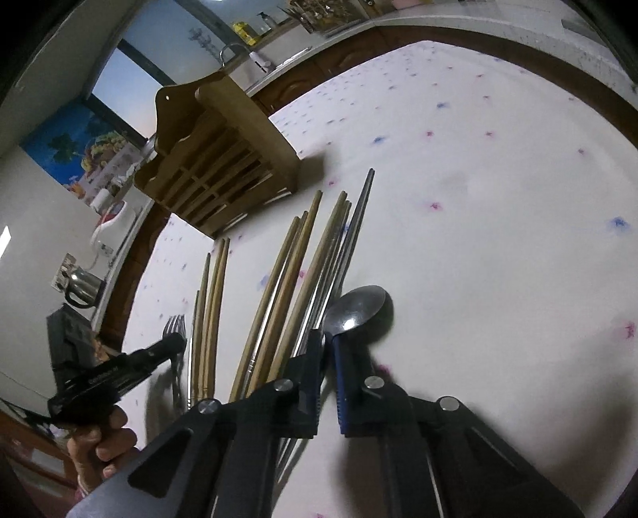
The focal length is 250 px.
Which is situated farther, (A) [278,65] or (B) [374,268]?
(A) [278,65]

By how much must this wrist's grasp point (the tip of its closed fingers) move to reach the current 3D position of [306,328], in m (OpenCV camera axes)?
(-0.012, -0.004, 0.013)

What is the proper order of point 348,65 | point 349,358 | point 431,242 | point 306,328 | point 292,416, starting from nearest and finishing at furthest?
point 292,416 → point 349,358 → point 431,242 → point 306,328 → point 348,65

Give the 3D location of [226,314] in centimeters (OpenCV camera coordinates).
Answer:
(-8.5, 3.5, 19.8)

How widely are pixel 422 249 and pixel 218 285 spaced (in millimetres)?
184

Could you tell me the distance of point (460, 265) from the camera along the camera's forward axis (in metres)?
0.11

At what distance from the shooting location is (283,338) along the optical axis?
5.71 inches

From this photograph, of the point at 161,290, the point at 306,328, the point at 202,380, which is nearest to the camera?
the point at 306,328

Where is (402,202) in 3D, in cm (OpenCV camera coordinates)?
(4.9, -4.5, 14.5)

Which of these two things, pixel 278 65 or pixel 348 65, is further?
pixel 278 65

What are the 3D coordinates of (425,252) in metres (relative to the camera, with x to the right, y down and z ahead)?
(0.053, -0.011, 0.121)

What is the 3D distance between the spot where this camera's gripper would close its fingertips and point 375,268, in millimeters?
48

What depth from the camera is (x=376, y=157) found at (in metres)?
0.18

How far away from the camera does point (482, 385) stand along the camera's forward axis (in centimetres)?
7.7

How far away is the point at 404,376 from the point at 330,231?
107 millimetres

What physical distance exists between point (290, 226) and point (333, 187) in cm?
4.9

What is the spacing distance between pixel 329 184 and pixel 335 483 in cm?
21.0

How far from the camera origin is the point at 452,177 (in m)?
0.13

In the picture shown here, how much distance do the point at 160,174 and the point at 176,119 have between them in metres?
0.07

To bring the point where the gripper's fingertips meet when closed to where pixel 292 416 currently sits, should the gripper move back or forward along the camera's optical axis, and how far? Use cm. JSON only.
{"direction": "back", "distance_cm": 5.9}

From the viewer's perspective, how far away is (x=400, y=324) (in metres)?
0.11

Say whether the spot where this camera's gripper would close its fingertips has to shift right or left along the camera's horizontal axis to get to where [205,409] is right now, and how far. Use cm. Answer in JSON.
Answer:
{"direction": "left", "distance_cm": 4.1}

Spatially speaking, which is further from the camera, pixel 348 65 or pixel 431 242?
pixel 348 65

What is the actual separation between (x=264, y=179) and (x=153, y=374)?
27.2 centimetres

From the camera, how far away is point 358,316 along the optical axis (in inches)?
4.57

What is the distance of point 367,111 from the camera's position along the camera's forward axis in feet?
0.76

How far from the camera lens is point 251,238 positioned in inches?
9.11
